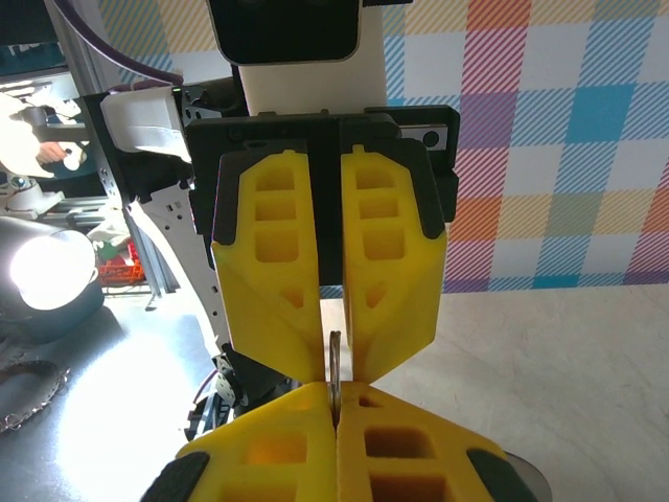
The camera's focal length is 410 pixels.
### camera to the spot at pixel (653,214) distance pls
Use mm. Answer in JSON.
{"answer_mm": 727}

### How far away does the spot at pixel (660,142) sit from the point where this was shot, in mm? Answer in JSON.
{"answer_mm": 660}

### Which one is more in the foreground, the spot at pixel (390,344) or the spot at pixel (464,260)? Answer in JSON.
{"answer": "spot at pixel (390,344)"}

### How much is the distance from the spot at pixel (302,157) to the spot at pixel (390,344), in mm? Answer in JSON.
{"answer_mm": 60}

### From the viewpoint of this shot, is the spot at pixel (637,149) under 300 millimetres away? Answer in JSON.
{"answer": false}

